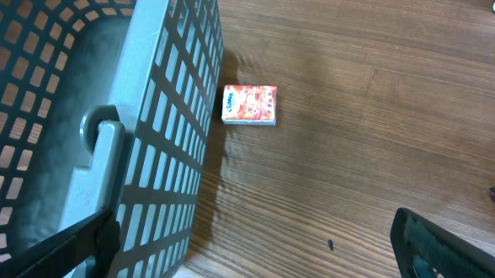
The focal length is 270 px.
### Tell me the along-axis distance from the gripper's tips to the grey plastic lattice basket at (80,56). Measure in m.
0.343 m

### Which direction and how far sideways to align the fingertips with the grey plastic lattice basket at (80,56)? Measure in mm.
265 mm left

